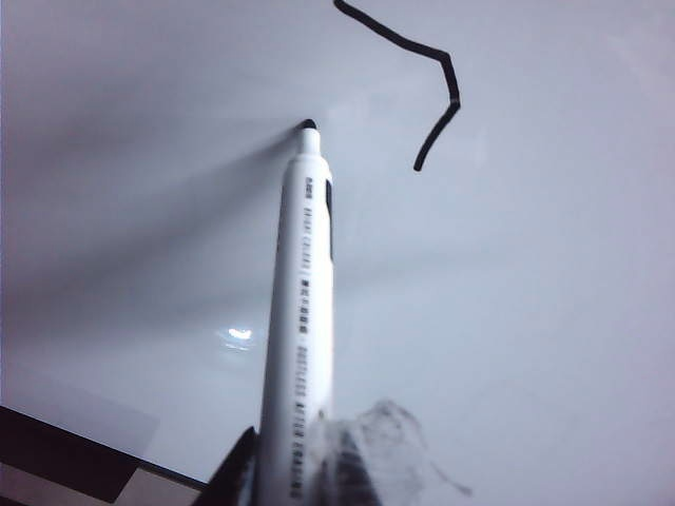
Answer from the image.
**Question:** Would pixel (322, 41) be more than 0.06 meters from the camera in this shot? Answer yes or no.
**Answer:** Yes

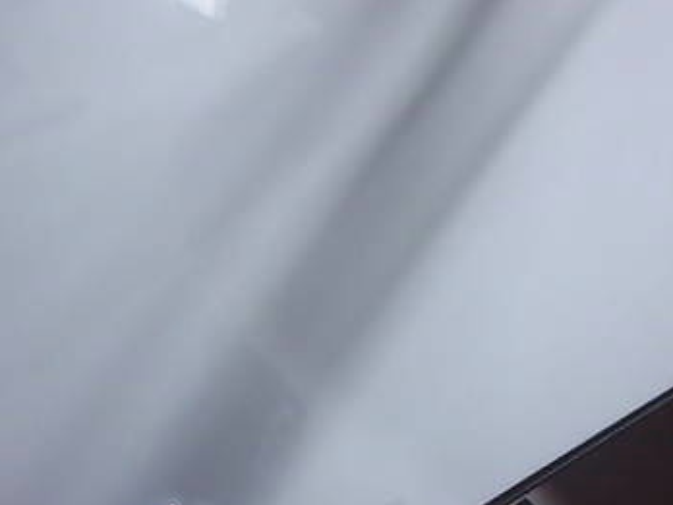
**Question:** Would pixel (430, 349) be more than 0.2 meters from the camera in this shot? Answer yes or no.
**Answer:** Yes

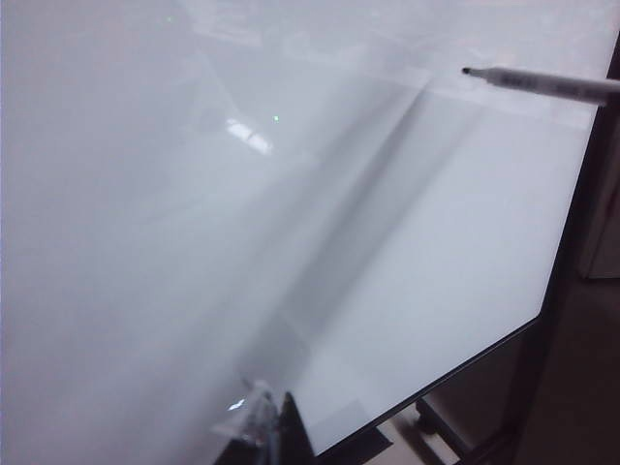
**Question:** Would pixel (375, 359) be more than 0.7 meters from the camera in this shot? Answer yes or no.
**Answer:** No

